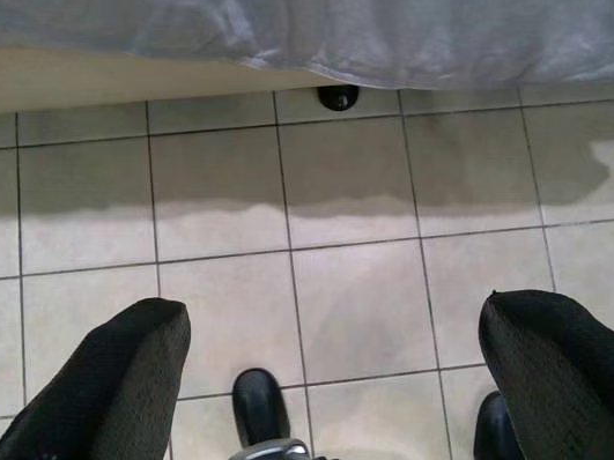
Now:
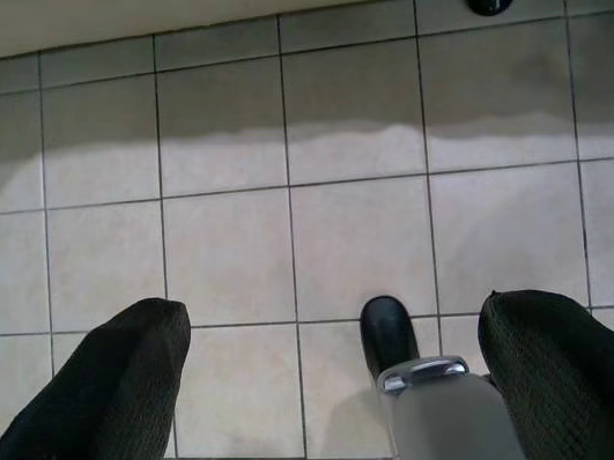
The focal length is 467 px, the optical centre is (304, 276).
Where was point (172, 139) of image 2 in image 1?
[34, 214]
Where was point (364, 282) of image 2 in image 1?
[235, 356]
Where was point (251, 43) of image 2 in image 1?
[118, 124]
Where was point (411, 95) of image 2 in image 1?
[272, 177]
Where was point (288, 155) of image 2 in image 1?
[156, 232]
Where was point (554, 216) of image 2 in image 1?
[404, 287]
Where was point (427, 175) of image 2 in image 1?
[290, 251]
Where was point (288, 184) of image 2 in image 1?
[156, 260]
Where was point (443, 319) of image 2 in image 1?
[311, 389]
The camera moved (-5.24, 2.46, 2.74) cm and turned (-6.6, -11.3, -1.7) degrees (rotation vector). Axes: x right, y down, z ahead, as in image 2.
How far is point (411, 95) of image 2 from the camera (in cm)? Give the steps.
In image 1: (272, 177)
Lens distortion: small
With the camera's turn undone = (272, 177) rotated by (6.6, 11.3, 1.7) degrees = (369, 119)
Shift in x = 369 - 411 = -42 px
Pixels from centre = 369 - 304 = 65 px
Depth = (focal length · move right - pixels from centre · move ahead) / shift = (467 · (-5.24) - 65 · 2.74) / (-42) = (-2447.08 - 178.1) / (-42) = -2625.18 / (-42) = 62.5 cm
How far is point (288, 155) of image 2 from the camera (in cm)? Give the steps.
In image 1: (156, 232)
Lens distortion: small
With the camera's turn undone = (156, 232) rotated by (6.6, 11.3, 1.7) degrees = (253, 177)
Shift in x = 253 - 288 = -35 px
Pixels from centre = 253 - 304 = -51 px
Depth = (focal length · move right - pixels from centre · move ahead) / shift = (467 · (-5.24) - (-51) · 2.74) / (-35) = (-2447.08 - (-139.74)) / (-35) = -2307.34 / (-35) = 65.9 cm
